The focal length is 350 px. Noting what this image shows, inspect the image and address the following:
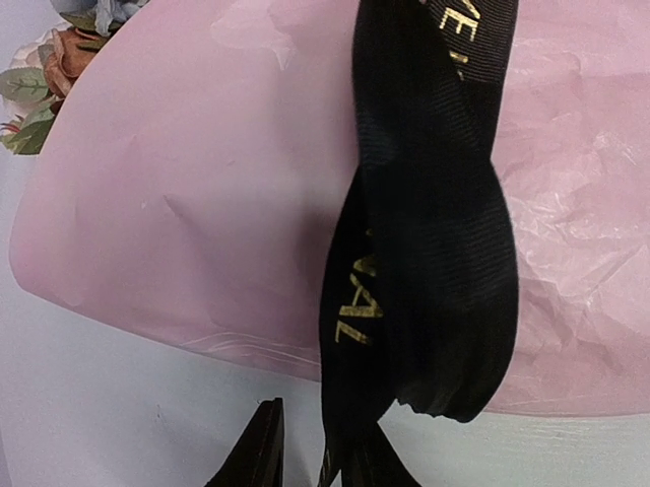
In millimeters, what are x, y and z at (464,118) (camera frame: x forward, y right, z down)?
(61, 29, -23)

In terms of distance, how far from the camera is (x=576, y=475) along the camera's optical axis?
0.078m

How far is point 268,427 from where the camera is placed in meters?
0.076

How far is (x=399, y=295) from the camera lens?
0.064 metres

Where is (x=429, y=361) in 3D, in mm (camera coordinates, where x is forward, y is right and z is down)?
(61, 22, 24)

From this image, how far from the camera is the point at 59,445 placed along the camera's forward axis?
0.656ft

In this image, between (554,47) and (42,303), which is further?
(42,303)

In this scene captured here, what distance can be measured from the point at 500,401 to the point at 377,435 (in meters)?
0.051

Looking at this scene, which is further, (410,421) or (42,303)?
(42,303)

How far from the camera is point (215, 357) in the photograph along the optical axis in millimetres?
139

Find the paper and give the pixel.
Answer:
(172, 194)

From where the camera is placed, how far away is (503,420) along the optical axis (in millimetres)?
93

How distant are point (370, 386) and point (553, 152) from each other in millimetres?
69

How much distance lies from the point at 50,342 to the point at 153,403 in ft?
0.439

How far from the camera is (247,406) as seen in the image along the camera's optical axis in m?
0.131

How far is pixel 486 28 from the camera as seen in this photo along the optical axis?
0.204 feet

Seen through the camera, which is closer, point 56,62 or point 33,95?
point 56,62
